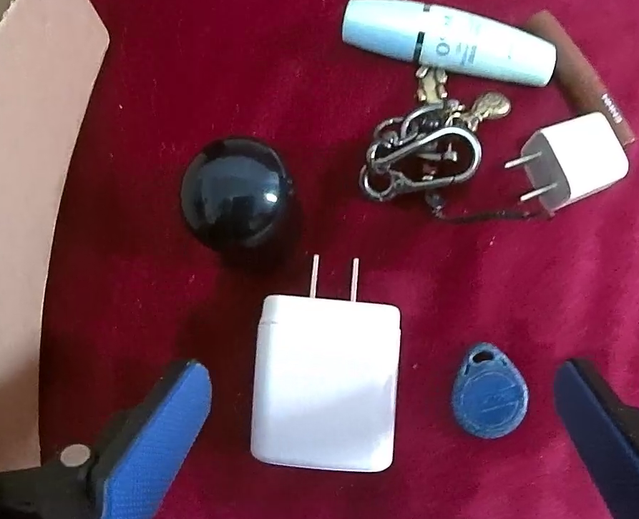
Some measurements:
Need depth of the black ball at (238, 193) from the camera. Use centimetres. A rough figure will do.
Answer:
13cm.
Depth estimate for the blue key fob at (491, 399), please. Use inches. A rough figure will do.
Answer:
5in.
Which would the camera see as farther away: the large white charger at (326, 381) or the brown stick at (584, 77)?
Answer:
The brown stick.
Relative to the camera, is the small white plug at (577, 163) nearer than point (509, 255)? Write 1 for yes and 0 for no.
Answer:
1
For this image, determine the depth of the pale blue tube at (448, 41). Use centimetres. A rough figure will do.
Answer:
15cm.
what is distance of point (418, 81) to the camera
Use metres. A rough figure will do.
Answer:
0.17m.
